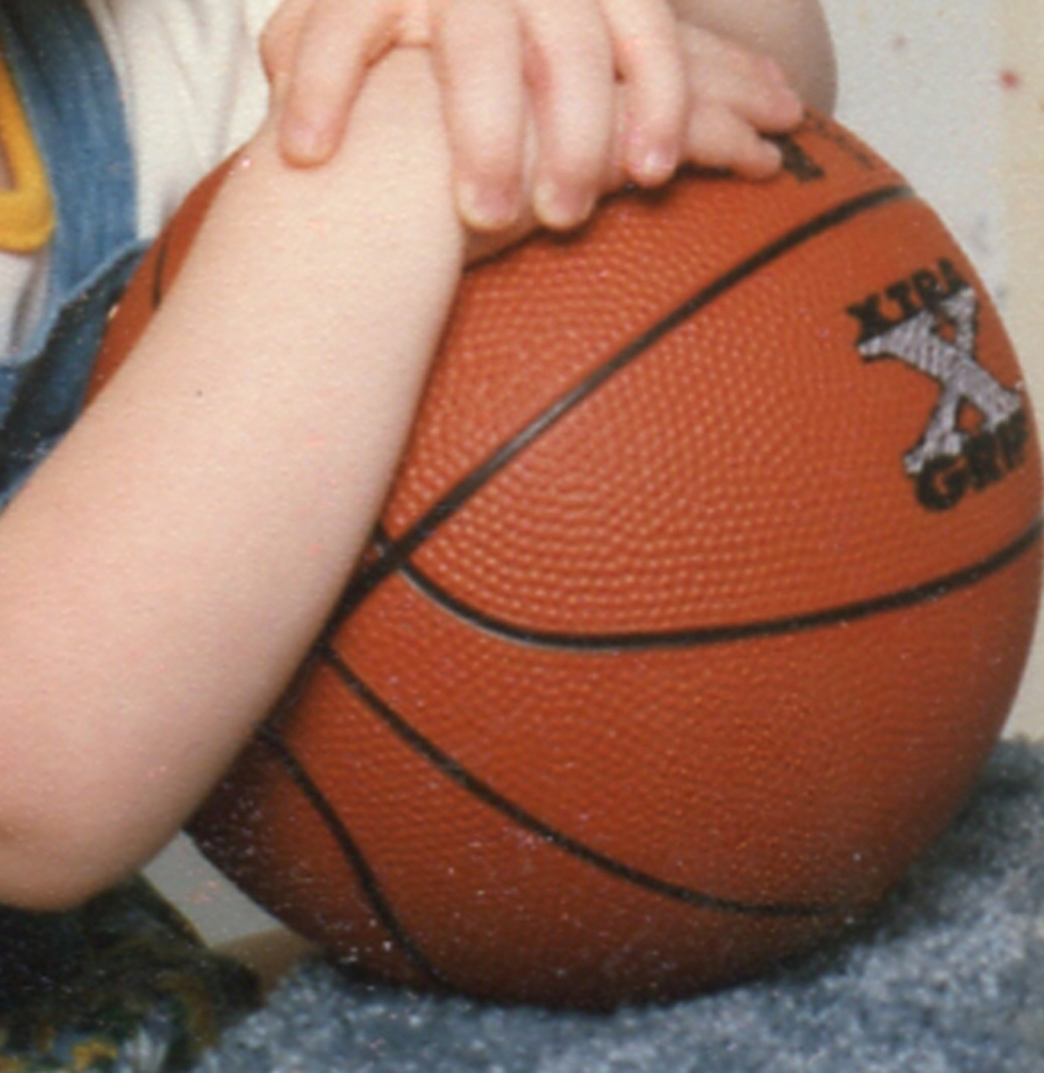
Operator: Calculate the distance from the basketball seen at (661,599) to the spot at pixel (617,478). (Unit: mm) Reply in plain English.
Robot: A straight line from the basketball seen at (661,599) to the spot at pixel (617,478) would be 31mm long.
Operator: Camera-to-basketball seen at (661,599) range in mm? Reply in plain English.
Robot: From where the picture was taken, the basketball seen at (661,599) is about 629mm away.
Operator: Need depth of the spot at pixel (795,159) from the camera. (Unit: mm) Reply in plain English.
Robot: From the lens, the spot at pixel (795,159) is about 677mm away.
Operator: What's the 3D distance the spot at pixel (795,159) to the spot at pixel (574,530) in mm? Reply in plain English.
Robot: Between the spot at pixel (795,159) and the spot at pixel (574,530), the distance is 121mm.
Operator: How far does the camera sit from the spot at pixel (617,478) in mm? Reply in plain English.
Robot: The camera sees the spot at pixel (617,478) at a depth of 628mm.
